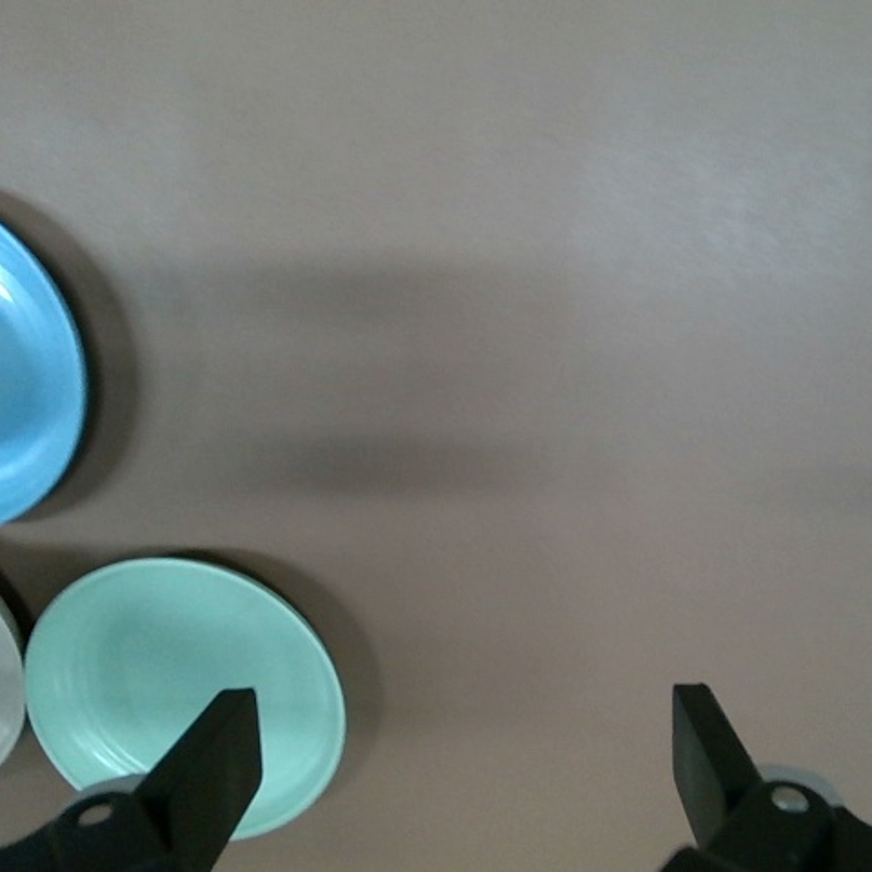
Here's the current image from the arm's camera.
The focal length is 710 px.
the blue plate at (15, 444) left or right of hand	left
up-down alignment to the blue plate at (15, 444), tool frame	29 mm up
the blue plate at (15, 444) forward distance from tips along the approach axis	242 mm
